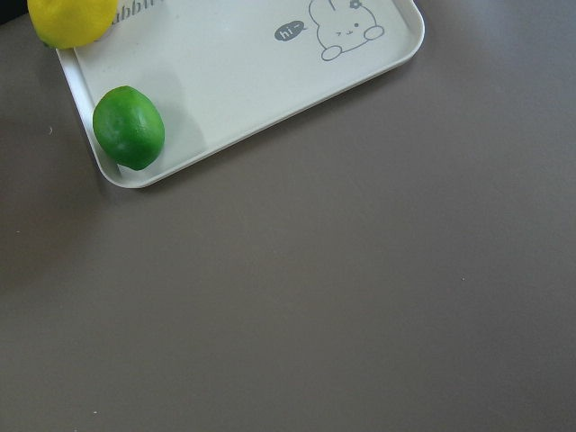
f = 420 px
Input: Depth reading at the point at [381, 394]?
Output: 32.0 cm
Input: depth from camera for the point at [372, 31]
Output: 36.7 cm
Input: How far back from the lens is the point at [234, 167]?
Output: 36.3 cm
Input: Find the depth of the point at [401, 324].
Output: 32.7 cm
